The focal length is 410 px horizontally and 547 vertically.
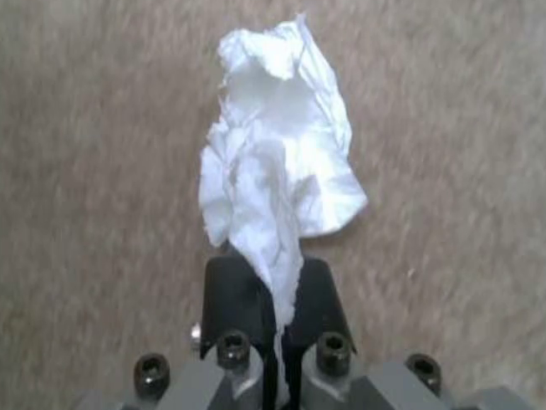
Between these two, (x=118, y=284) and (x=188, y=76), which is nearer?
(x=118, y=284)

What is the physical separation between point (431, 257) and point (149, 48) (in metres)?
0.12

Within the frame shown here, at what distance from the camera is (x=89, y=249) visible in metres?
0.12

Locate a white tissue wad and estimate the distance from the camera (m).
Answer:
[276, 177], 0.125 m

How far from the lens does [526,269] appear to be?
5.84 inches

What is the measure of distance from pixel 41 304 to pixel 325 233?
9.1 centimetres

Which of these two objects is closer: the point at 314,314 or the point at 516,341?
the point at 314,314

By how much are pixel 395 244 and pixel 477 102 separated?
0.07 metres

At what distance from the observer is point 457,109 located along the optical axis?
0.570 ft

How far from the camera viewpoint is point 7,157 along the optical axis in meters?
0.13

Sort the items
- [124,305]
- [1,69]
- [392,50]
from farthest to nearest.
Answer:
[392,50] → [1,69] → [124,305]

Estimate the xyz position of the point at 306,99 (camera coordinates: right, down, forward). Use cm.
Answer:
(1.0, -2.6, 13.8)

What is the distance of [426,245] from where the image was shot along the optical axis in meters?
0.15

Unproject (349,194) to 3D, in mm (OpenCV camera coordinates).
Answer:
(25, -2, 139)

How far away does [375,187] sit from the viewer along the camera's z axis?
0.497 ft

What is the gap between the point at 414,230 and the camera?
14.7cm

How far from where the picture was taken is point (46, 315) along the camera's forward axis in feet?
0.37

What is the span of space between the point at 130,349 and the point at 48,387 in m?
0.02
